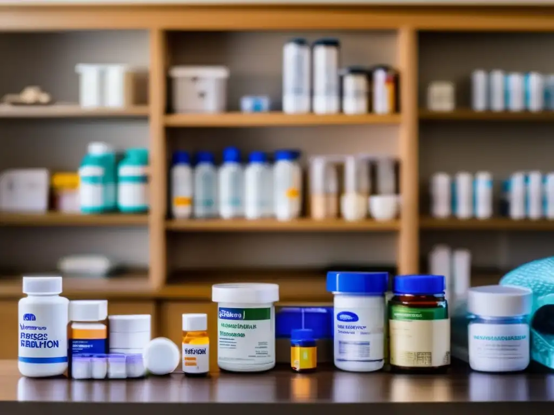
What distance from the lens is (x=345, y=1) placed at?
2.81 metres

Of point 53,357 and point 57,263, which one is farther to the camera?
point 57,263

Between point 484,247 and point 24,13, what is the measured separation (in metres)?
2.27

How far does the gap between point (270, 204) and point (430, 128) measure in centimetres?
85

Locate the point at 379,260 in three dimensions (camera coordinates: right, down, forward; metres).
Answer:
(0.48, 0.25, 3.19)

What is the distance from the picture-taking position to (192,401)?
954mm

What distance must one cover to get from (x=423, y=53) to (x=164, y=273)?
1.53 metres

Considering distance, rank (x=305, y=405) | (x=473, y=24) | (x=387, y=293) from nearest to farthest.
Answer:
(x=305, y=405), (x=387, y=293), (x=473, y=24)

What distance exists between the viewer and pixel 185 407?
3.09 ft

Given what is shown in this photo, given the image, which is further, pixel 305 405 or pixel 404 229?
pixel 404 229

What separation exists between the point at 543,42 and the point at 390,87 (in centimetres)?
83

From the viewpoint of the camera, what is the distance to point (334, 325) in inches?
45.5

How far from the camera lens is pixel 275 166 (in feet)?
9.61

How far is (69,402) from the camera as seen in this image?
3.12ft

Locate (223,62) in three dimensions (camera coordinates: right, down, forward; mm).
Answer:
(-247, -668, 3150)

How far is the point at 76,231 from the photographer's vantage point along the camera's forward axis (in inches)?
126

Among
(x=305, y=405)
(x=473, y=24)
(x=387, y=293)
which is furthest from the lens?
(x=473, y=24)

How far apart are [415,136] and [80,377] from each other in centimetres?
205

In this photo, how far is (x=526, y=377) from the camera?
109cm

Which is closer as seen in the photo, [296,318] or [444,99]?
[296,318]

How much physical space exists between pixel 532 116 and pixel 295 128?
3.37ft

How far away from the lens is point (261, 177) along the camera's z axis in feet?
9.53

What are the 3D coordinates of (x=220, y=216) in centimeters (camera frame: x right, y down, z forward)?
(-24, 4, 296)
